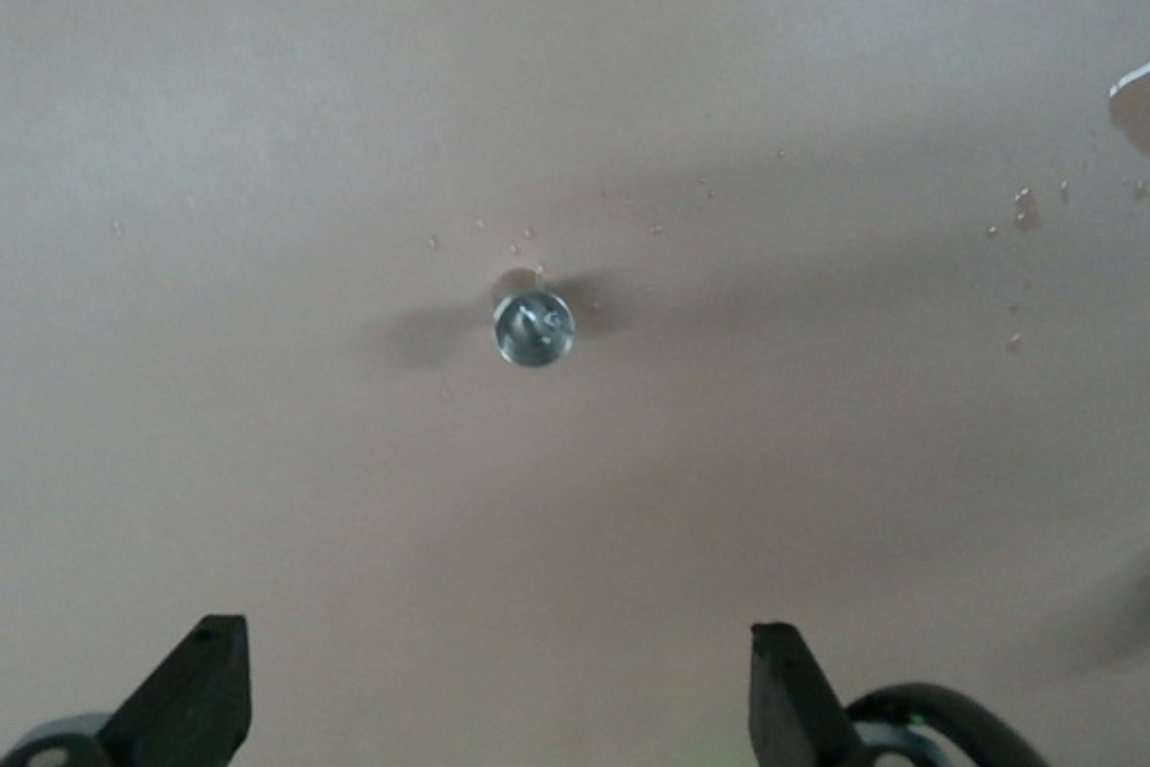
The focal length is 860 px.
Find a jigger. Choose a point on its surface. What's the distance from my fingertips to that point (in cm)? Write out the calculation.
Where the fingertips would meet: pixel (501, 665), depth ≈ 16.4 cm
Jigger: pixel (534, 327), depth ≈ 51.2 cm
Forward = object depth - fingertip depth = 51.2 - 16.4 = 34.8 cm
Right of the fingertips ≈ -0.2 cm
Down from the fingertips ≈ -7.1 cm
Total distance = √(forward² + right² + down²) = √(34.8² + (-0.2)² + (-7.1)²) = 35.5 cm
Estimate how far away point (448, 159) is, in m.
0.60
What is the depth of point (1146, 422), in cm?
69.9
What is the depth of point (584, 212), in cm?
61.4
